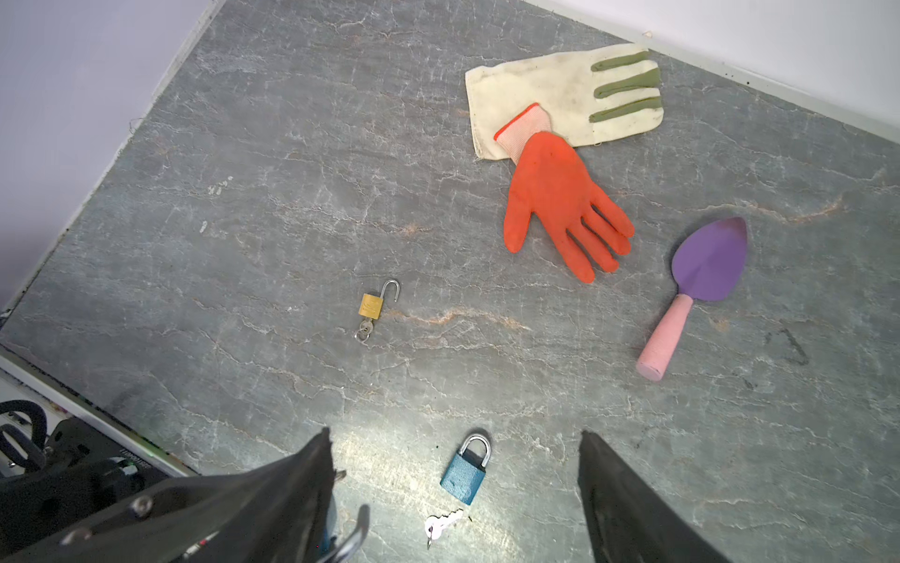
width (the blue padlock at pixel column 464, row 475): 3.6 cm
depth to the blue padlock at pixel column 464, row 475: 33.2 cm
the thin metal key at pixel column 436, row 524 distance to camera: 33.5 cm
